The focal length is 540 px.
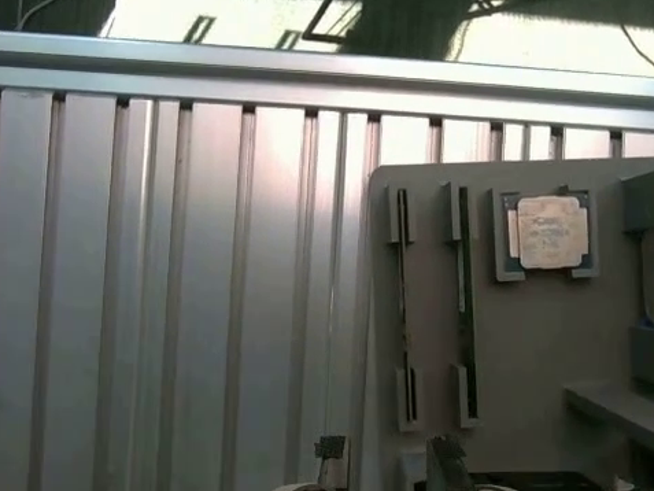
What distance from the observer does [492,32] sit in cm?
120.1

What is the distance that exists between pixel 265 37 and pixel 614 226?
1031 millimetres

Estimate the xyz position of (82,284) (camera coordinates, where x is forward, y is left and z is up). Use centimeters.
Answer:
(34.4, 15.2, -2.5)

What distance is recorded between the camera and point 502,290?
1.089 feet

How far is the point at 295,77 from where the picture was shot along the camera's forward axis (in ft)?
1.155

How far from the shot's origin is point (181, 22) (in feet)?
3.987

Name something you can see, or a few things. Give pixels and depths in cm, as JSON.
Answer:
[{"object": "matte grey moulded holder", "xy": [535, 364], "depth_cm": 33.0}, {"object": "ram", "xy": [402, 288], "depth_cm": 33.0}, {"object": "ribbed metal table", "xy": [124, 309], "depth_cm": 34.4}]

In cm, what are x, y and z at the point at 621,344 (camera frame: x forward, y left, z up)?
(33.0, -18.8, -6.3)

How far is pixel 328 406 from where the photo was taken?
337 mm

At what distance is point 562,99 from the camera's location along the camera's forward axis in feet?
1.154

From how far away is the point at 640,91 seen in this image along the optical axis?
34.7 centimetres

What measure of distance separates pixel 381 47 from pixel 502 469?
104.8 cm

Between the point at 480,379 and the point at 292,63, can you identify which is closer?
the point at 480,379

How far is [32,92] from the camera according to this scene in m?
0.353

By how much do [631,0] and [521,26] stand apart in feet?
0.878

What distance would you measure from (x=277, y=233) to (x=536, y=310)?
17.0 centimetres
